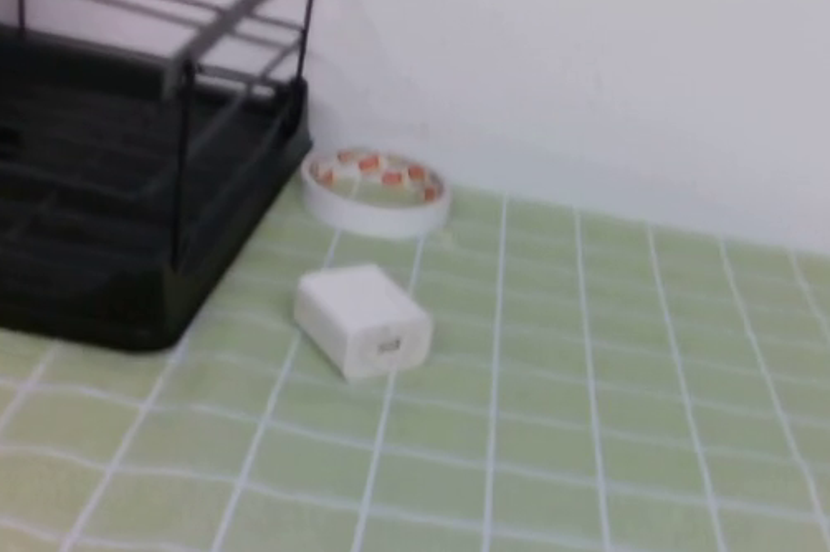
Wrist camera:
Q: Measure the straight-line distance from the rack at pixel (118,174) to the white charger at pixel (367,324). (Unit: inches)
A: 7.5 inches.
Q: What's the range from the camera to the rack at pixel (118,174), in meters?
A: 0.551 meters.
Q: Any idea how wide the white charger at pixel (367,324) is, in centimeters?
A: 6.4 centimeters.
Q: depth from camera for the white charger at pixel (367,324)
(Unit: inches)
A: 18.2 inches.
